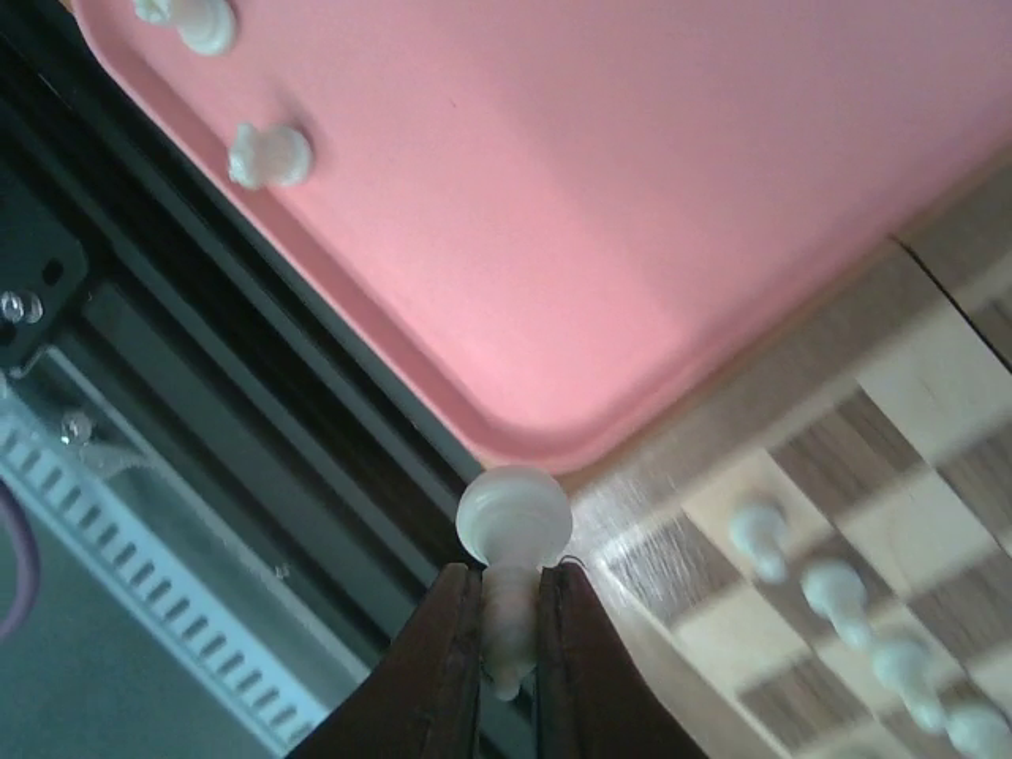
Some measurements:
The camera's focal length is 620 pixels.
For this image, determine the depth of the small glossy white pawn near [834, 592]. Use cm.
17.4 cm.
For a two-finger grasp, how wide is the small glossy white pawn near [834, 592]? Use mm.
It's about 14 mm across.
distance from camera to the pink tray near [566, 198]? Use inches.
Approximately 7.2 in.
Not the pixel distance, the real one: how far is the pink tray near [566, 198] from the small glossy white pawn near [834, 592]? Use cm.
Somewhere around 13.7 cm.
